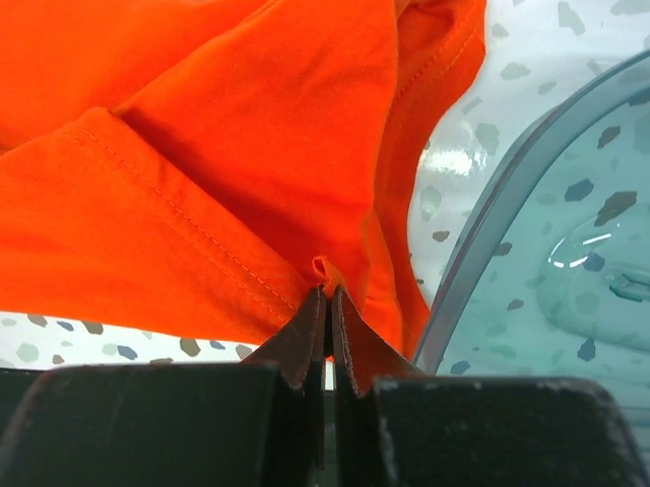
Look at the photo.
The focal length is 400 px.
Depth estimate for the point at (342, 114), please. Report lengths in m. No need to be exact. 0.19m
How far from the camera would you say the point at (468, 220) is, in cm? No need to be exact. 22cm
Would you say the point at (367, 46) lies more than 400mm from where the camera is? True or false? False
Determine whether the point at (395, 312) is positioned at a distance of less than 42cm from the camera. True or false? True
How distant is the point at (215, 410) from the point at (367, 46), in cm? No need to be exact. 18cm
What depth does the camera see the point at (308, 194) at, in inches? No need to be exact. 8in
